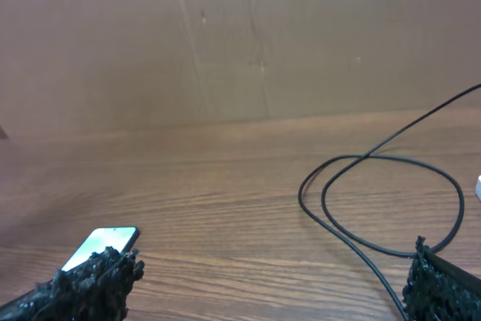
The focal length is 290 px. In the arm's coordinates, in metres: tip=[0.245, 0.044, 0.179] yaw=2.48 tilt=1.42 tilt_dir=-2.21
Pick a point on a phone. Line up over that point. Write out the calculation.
Phone: pixel (118, 237)
Going straight down, the gripper lands: below the picture
Offset right in the picture ≈ -0.245 m
Offset up in the picture ≈ 0.209 m
Picture right, in the arm's axes = (cos(yaw), sin(yaw)) = (cos(2.48), sin(2.48)) = (-0.789, 0.614)
Picture up, in the arm's axes = (-sin(yaw), cos(yaw)) = (-0.614, -0.789)
Move = offset right × picture right + offset up × picture up = -0.245 × (-0.789, 0.614) + 0.209 × (-0.614, -0.789) = (0.065, -0.315) m
Goal = tip + move = (0.245, 0.044) + (0.065, -0.315) = (0.310, -0.271) m
Length of the move = √(0.065² + (-0.315)²) = 0.322 m
Lined up already (within 0.02 m)? 0.322 ≥ 0.02, so no
